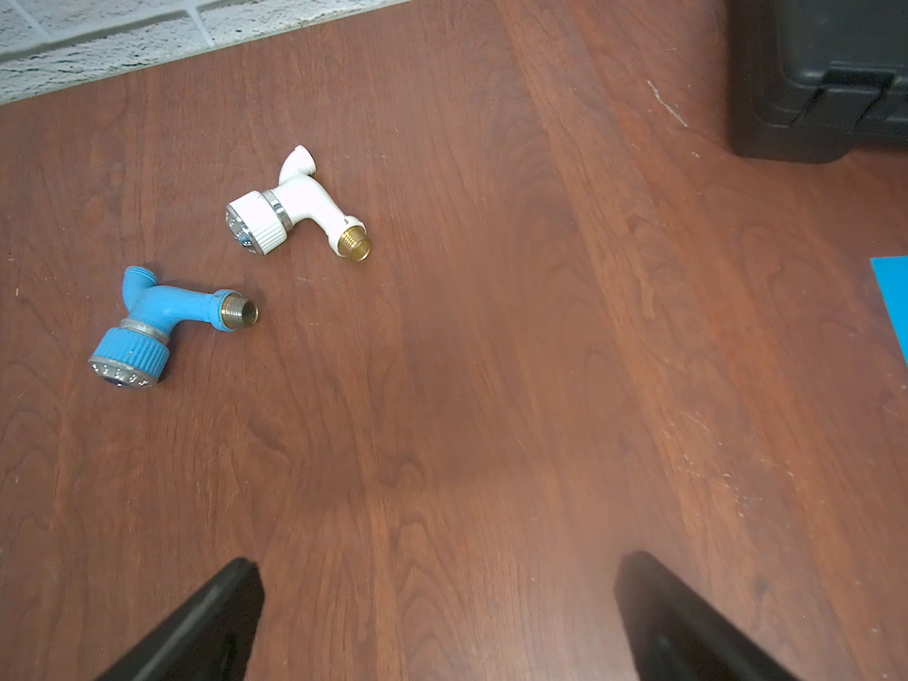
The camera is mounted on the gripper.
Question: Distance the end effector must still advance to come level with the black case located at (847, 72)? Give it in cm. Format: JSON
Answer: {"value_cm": 21.4}

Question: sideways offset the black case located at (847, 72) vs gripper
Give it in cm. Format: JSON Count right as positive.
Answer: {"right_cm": 24.3}

